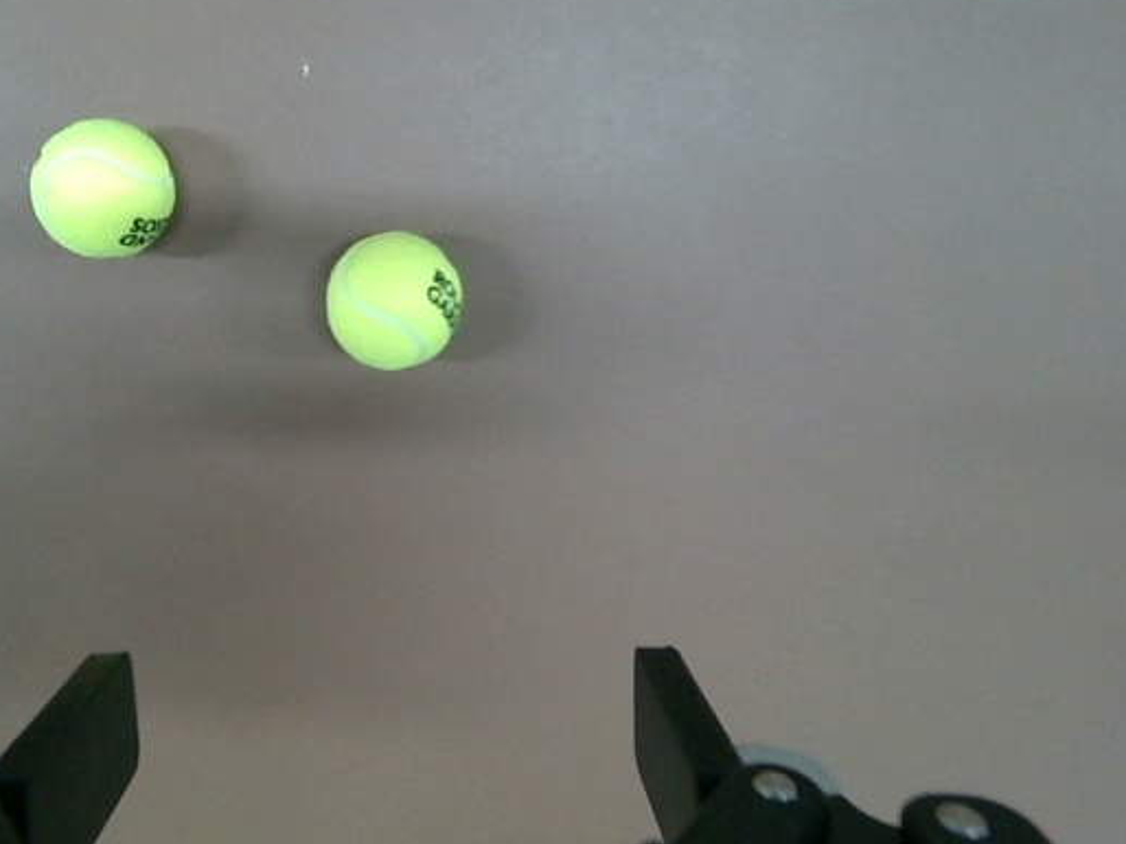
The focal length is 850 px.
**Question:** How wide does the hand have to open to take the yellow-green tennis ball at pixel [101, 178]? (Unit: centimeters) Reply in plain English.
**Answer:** 6.6 centimetres or so.

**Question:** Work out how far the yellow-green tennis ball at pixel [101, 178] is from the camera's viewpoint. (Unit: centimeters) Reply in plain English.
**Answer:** That's 39.4 centimetres.

